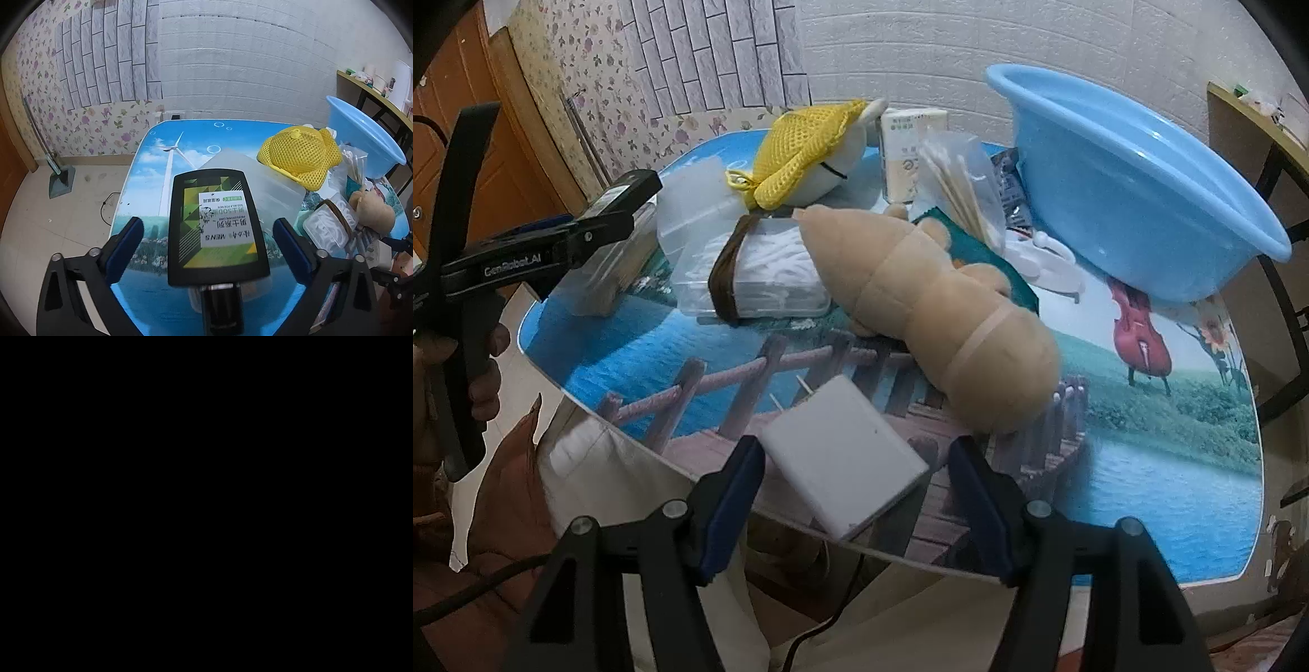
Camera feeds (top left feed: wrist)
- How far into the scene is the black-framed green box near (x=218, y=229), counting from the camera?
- approx. 9.3 centimeters
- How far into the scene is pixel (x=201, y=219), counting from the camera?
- approx. 9.9 centimeters
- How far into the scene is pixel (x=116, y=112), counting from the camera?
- approx. 70.8 centimeters
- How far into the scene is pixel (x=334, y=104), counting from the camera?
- approx. 21.1 centimeters
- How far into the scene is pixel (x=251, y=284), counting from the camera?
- approx. 11.0 centimeters
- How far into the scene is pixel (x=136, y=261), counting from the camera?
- approx. 12.1 centimeters
